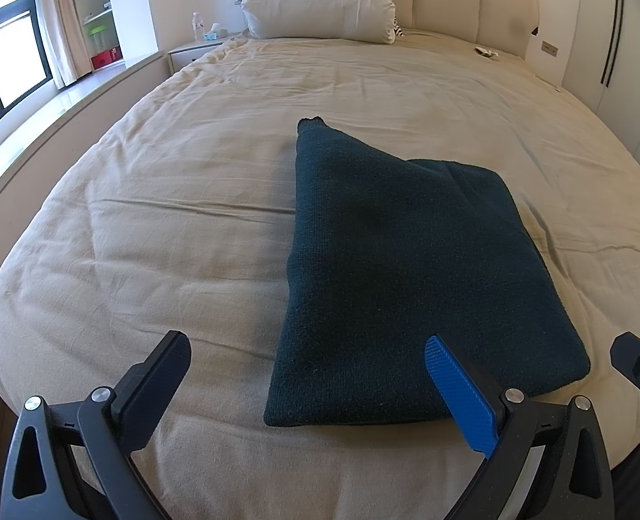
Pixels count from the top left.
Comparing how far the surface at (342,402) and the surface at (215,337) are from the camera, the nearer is the surface at (342,402).
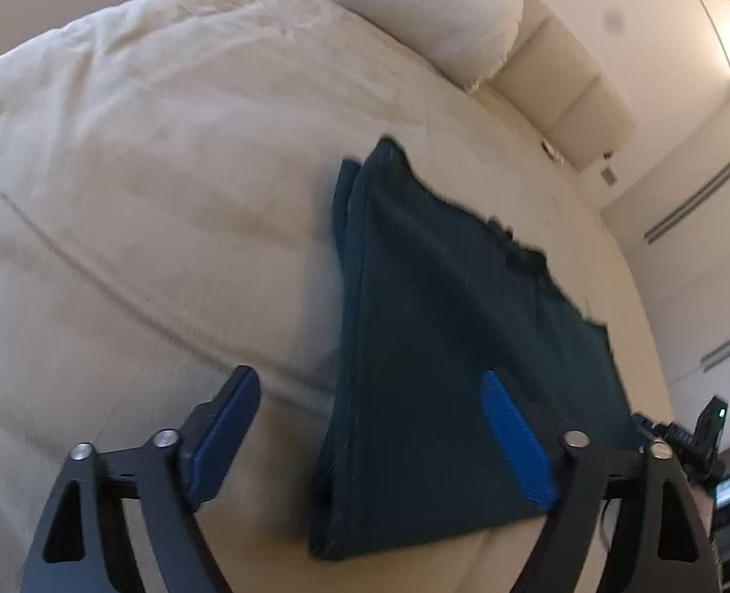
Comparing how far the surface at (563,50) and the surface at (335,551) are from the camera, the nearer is the surface at (335,551).
